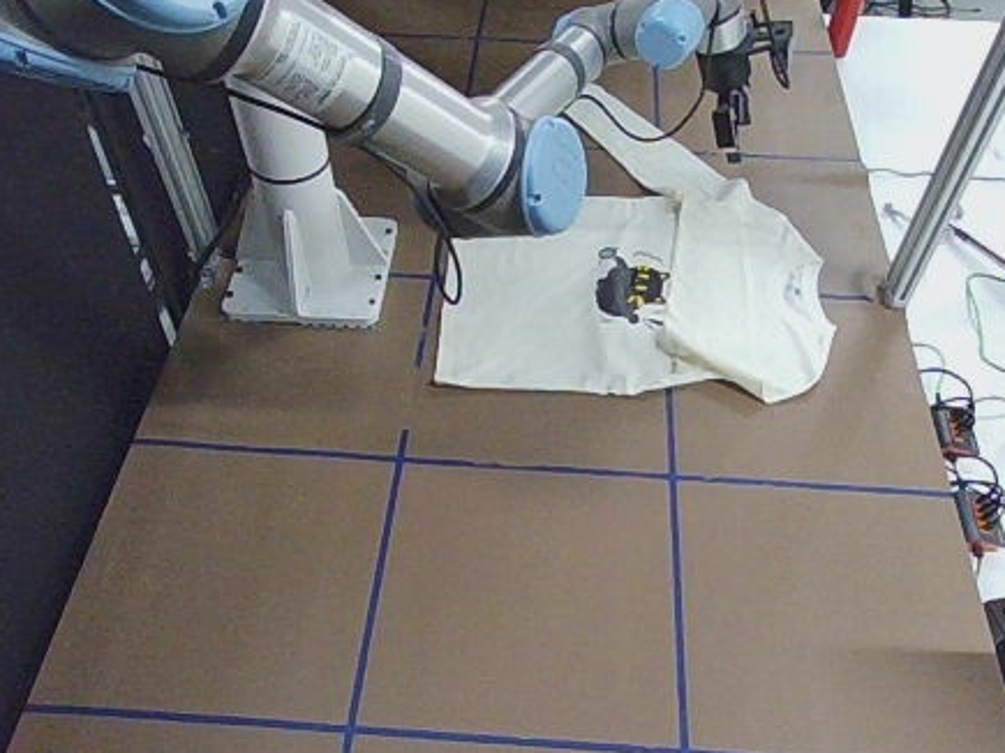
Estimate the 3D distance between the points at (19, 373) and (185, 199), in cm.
44.6
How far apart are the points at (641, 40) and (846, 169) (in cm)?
74.6
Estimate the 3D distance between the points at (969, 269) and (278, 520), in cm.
137.5
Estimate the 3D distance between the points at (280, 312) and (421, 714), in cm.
73.2
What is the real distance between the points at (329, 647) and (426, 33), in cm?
152.3
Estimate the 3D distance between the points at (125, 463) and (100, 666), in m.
0.32
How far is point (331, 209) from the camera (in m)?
1.35
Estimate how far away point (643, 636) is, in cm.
109.0
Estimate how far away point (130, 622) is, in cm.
110.0
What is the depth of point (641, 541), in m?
1.17
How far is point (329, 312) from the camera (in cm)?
141.4
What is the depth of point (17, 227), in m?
1.01
